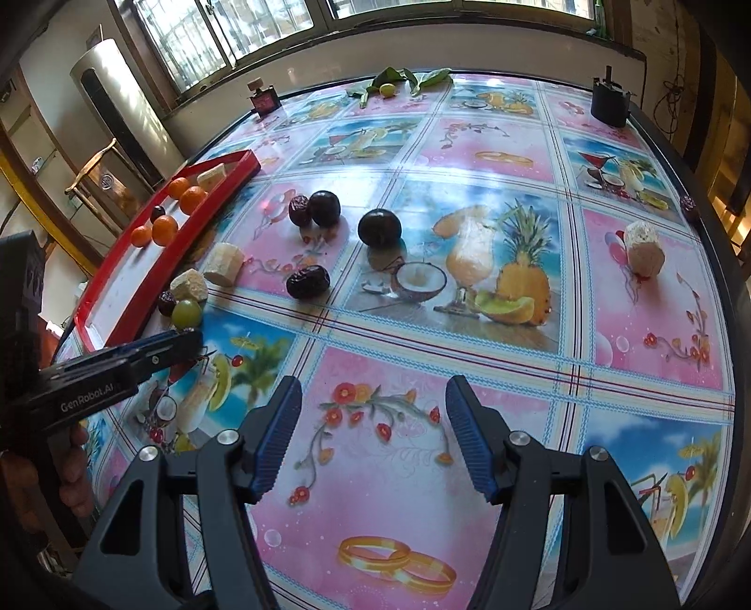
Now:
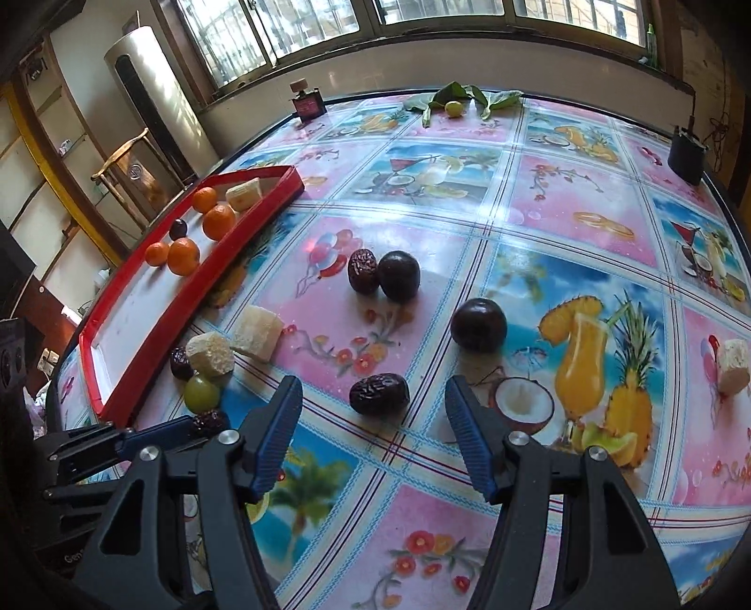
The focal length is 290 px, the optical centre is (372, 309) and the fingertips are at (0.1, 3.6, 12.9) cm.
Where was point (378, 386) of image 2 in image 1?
[304, 271]
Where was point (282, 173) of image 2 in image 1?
[241, 156]
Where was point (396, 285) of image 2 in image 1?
[321, 212]
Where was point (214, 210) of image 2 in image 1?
[188, 191]
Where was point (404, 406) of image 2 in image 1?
[326, 288]
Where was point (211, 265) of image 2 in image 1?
[187, 230]
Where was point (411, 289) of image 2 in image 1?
[333, 215]
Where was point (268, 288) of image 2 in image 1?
[233, 238]
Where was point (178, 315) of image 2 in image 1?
[163, 269]
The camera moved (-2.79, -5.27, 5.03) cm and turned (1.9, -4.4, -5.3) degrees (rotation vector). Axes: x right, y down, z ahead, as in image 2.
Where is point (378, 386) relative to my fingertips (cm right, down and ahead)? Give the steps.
Match in image 1: (304, 271)
Lens distortion: small
Corrected for the turn = (304, 271) rotated by (-1.9, 4.4, 5.3) degrees = (331, 276)
Parallax in y = 276 − 386 = -110 px
Pixels from centre = 276 − 309 = -33 px
Depth = (focal length × move down − pixels from centre × move ahead) ÷ parallax = (290 × (-5.27) − (-33) × 5.03) ÷ (-110) = (-1528.3 − (-165.99)) ÷ (-110) = -1362.31 ÷ (-110) = 12.4 cm
Right of the camera = (x − centre x) × depth ÷ focal length = (378 − 372) × 12.4 ÷ 290 = 0.3 cm
Down from the camera = (y − centre y) × depth ÷ focal length = (386 − 309) × 12.4 ÷ 290 = 3.3 cm
From the fingertips = (right, down, depth) − fingertips = (0.3, 3.3, 12.4) − (0.1, 3.6, 12.9) = (0.2, -0.3, -0.5) cm
Is that point where the fingertips would close? yes
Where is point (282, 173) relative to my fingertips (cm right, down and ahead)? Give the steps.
Match in image 1: (241, 156)
Lens distortion: too large to triangulate
Estimated depth ≈ 26.9 cm
Right of the camera ≈ -9.4 cm
Down from the camera ≈ -14.2 cm
From the fingertips = (right, down, depth) − fingertips = (-9.4, -14.2, 26.9) − (0.1, 3.6, 12.9) = (-9.5, -17.8, 14.0) cm
Is that point where the fingertips would close? no
